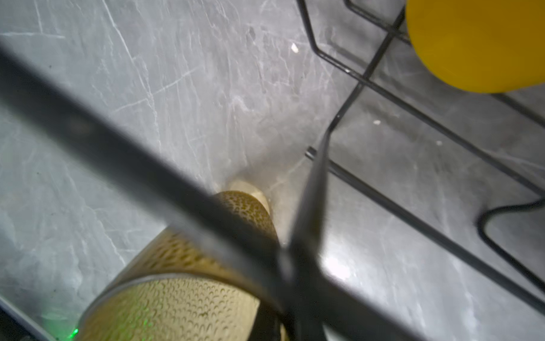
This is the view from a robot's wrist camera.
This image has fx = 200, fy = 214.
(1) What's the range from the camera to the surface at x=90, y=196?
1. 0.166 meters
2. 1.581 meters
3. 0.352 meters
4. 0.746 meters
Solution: 1
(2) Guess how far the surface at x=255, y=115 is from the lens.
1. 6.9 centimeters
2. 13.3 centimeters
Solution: 2
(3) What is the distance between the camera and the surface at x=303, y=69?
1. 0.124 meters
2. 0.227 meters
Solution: 1
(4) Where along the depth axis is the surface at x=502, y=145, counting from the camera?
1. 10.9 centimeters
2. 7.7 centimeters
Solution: 1
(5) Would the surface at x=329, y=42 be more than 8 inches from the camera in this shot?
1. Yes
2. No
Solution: 2
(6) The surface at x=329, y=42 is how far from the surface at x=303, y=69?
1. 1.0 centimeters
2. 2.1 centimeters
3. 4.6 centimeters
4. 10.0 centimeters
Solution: 2
